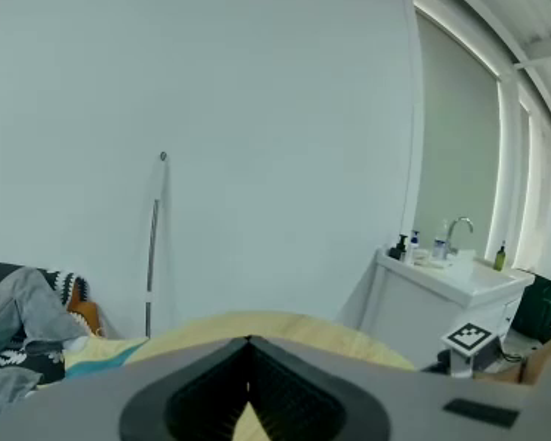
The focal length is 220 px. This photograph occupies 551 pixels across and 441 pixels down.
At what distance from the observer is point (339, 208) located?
976 mm

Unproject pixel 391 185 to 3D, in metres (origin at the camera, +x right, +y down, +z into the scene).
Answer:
(0.570, -0.175, 1.045)

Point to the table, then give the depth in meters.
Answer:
[257,437], 0.226 meters

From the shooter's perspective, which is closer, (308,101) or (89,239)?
(89,239)

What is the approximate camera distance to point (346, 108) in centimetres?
92.1

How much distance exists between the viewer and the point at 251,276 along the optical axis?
0.902 meters

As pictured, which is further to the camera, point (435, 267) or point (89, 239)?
point (435, 267)

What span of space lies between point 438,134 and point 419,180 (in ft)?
1.388

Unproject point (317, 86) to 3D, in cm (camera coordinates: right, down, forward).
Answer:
(18.7, -56.7, 86.9)

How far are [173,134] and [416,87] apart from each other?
4.080 feet

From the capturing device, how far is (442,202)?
1290 mm

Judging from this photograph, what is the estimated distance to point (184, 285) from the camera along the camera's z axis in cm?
82.7

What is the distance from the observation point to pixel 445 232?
1.124 metres

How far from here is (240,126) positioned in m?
0.806

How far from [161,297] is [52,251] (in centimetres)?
51.2

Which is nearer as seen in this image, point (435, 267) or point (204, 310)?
point (204, 310)

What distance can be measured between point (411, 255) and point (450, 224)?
1.509 ft

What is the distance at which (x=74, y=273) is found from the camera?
2.213 feet
